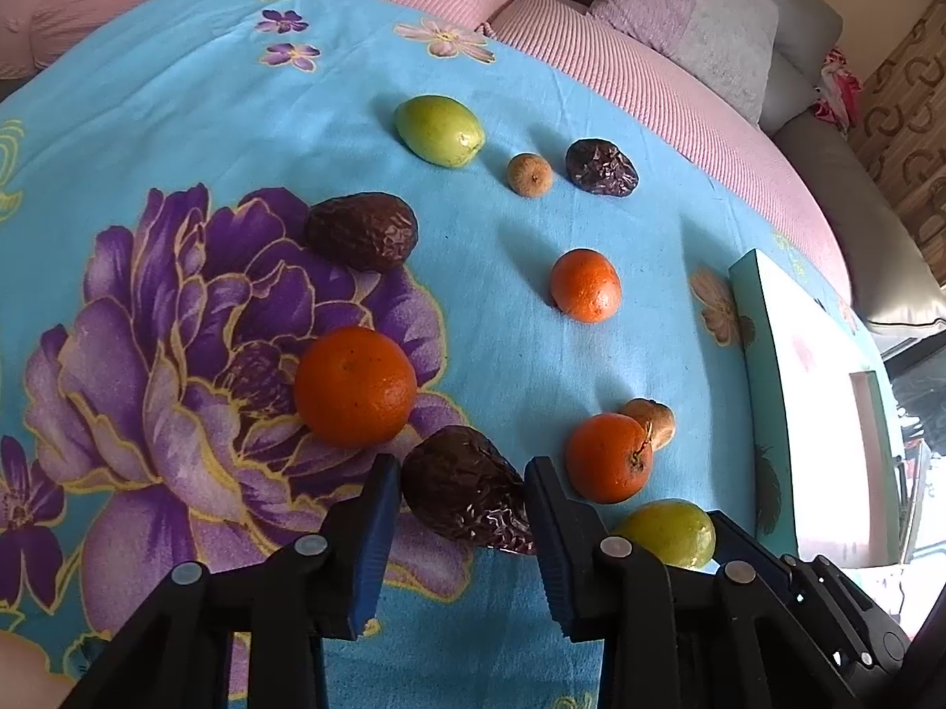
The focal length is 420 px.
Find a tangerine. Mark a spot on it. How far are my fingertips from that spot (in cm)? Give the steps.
Where the fingertips would meet: pixel (457, 465), depth ≈ 13.1 cm
Tangerine: pixel (356, 380), depth ≈ 11.8 cm
Forward = object depth - fingertip depth = 11.8 - 13.1 = -1.3 cm
Right of the fingertips ≈ -2.9 cm
Down from the fingertips ≈ -2.7 cm
Distance = sqrt(forward^2 + right^2 + down^2) = sqrt((-1.3)^2 + (-2.9)^2 + (-2.7)^2) = 4.2 cm
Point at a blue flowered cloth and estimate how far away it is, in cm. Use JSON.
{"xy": [115, 296], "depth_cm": 11.9}
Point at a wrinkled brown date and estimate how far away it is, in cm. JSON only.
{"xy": [459, 486], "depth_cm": 11.2}
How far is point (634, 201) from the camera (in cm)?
26.9
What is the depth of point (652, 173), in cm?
30.0
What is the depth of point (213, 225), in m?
0.14
